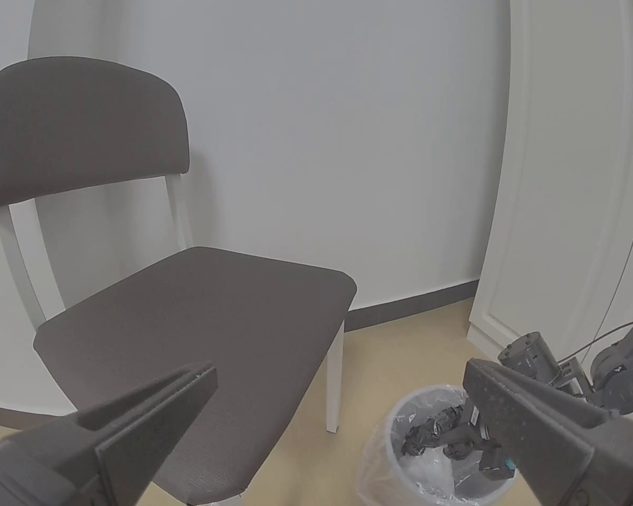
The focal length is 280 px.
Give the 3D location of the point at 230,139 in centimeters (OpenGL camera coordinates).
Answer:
(-21.8, 27.9, -64.2)

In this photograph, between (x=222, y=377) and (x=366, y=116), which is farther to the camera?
(x=366, y=116)

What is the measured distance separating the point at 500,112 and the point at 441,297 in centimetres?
77.8

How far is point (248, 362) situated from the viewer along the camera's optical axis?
280 mm

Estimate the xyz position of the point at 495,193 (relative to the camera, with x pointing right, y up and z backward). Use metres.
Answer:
(0.725, 0.234, -0.967)

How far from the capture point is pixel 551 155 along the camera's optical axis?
51.0 cm

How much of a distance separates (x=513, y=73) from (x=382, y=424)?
2.913ft

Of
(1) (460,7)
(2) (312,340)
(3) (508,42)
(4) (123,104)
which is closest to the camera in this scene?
(2) (312,340)

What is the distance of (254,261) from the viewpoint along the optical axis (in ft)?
1.678

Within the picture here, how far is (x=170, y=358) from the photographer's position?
0.274 meters

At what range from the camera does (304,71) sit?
2.034 ft

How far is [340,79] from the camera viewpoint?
0.651 m

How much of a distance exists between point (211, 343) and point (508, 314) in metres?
0.804

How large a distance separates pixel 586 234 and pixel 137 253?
1.104 metres

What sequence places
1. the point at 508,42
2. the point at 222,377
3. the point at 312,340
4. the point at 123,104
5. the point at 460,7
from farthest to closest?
the point at 508,42 > the point at 460,7 > the point at 123,104 > the point at 312,340 > the point at 222,377

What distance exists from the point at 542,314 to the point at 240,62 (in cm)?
101.2

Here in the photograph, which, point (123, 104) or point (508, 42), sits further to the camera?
point (508, 42)

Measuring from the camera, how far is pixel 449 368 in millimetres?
793

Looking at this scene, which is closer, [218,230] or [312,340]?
[312,340]

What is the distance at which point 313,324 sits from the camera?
0.344 metres

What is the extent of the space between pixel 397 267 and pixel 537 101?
67.8 centimetres

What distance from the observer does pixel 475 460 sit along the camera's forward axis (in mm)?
382

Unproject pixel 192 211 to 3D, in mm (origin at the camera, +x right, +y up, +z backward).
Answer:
(-322, 104, -683)
